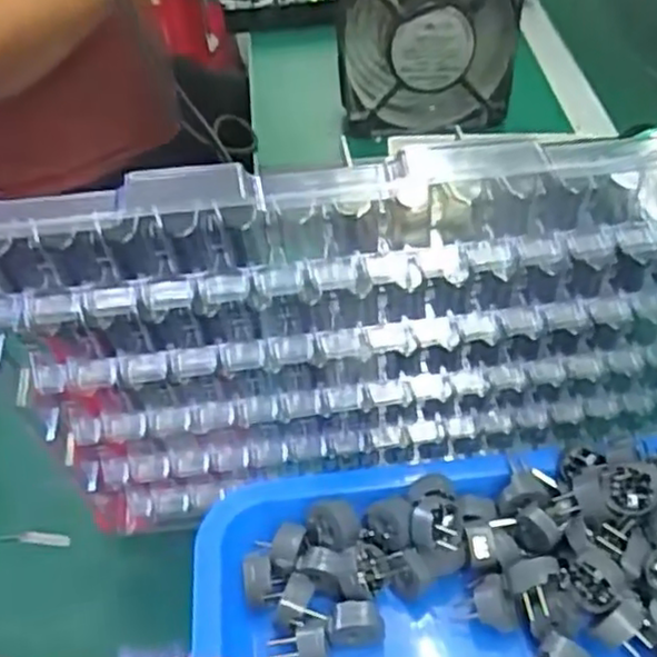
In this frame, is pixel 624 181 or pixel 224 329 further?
pixel 224 329

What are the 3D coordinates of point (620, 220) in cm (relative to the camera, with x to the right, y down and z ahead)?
(11.3, -4.1, 28.0)

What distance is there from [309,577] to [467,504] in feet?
0.307

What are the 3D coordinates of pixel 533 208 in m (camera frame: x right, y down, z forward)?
(0.076, -0.044, 0.274)

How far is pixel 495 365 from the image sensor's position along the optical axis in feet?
1.145

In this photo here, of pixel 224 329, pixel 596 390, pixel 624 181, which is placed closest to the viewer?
pixel 624 181

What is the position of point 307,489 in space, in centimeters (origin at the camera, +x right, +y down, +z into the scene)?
(-1.1, 8.9, 39.9)

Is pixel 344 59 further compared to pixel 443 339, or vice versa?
pixel 344 59

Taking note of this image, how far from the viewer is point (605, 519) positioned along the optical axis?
359mm

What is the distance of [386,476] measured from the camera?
0.406 meters

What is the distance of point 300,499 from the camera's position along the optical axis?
396 millimetres

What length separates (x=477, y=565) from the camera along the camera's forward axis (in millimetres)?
366

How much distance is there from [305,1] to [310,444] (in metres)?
0.618

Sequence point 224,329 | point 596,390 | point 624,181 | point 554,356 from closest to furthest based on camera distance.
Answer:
point 624,181, point 224,329, point 554,356, point 596,390

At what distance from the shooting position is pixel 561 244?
0.287 metres

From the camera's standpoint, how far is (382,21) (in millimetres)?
637

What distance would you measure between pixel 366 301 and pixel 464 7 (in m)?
0.416

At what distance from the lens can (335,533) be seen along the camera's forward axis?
378 mm

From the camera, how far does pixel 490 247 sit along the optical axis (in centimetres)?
28.4

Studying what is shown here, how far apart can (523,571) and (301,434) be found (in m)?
0.133

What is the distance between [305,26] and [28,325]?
647 mm

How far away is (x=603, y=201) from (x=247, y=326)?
0.488 feet

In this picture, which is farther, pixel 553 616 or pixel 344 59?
pixel 344 59
